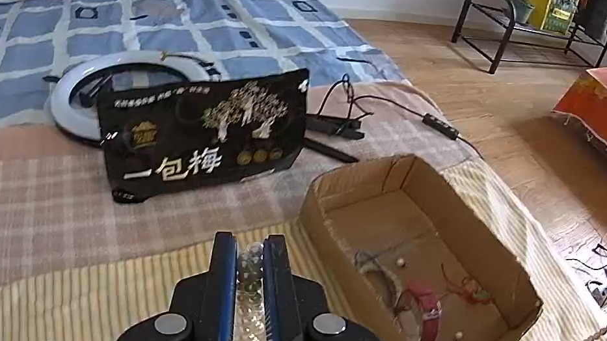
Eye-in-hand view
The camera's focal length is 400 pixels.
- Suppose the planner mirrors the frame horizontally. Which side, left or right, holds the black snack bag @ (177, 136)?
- Right
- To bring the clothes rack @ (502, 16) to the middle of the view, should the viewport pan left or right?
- Right
